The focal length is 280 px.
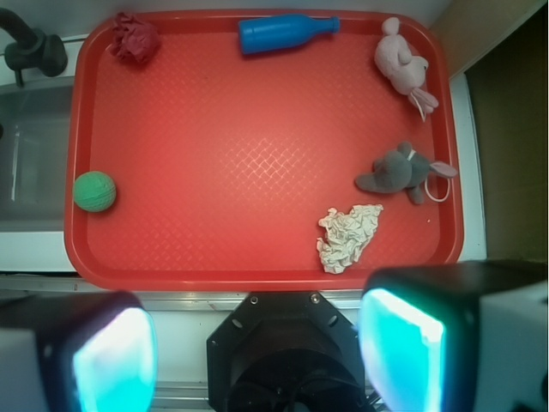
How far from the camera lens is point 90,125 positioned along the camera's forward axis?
12.20 inches

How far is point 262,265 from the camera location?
0.998 feet

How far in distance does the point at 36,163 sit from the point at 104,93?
4.60 inches

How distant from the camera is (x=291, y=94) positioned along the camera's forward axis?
1.037 ft

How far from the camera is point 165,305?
30.6 cm

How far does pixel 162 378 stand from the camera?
301 millimetres

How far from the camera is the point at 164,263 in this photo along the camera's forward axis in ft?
0.993

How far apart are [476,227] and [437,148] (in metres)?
0.108

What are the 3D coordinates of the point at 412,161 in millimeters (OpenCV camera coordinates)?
(150, -48, 276)

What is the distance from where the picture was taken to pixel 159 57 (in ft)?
1.045

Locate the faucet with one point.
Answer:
[33,48]

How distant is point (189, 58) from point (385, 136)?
24.1 centimetres

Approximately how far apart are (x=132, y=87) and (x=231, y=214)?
0.607ft

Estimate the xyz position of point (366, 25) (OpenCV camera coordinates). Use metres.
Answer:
(0.122, -0.213, 0.312)

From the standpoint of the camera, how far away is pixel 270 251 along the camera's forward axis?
0.304 m
